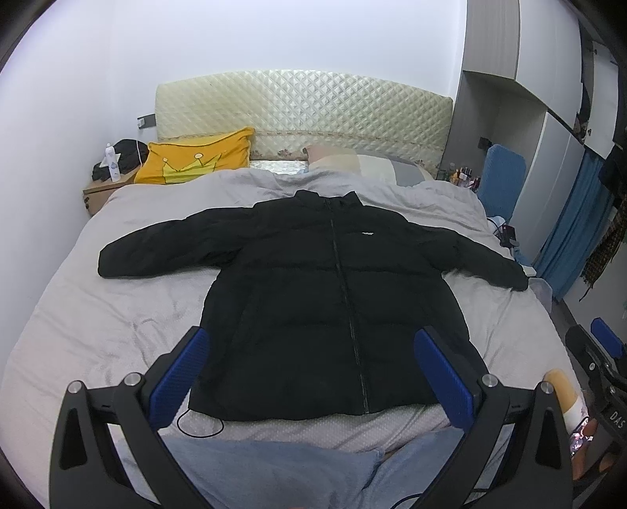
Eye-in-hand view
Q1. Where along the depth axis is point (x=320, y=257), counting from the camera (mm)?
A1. 565 mm.

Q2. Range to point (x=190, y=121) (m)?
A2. 1.042 m.

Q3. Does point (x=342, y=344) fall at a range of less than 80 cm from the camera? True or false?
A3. True.

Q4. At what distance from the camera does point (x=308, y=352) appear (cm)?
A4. 35.4 cm.

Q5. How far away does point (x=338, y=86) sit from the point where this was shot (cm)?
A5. 101.1 cm.

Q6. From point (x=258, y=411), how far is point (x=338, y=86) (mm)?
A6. 1312 mm.

